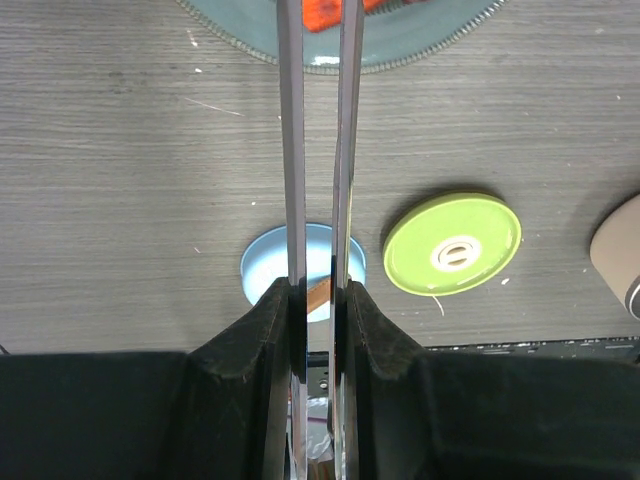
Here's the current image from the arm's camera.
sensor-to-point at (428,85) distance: 0.244 meters
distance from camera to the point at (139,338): 0.409 meters
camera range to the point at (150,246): 0.320 meters
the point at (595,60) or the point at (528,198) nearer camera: the point at (595,60)
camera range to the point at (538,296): 0.411 meters
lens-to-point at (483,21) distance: 0.200 meters
